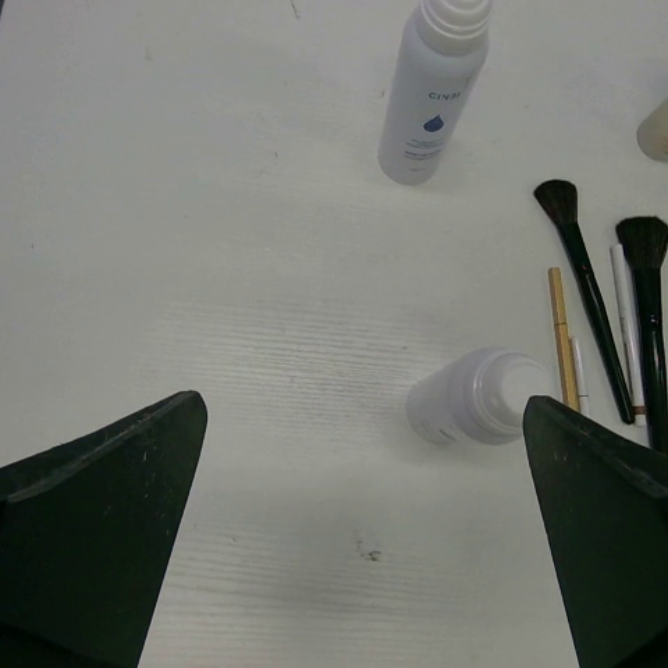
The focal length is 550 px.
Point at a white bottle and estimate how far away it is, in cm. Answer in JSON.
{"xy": [443, 49], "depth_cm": 24.6}
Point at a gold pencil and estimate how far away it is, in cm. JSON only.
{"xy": [558, 302], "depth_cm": 36.6}
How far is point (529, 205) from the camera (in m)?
0.381
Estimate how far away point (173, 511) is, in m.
0.127
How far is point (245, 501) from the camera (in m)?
0.323
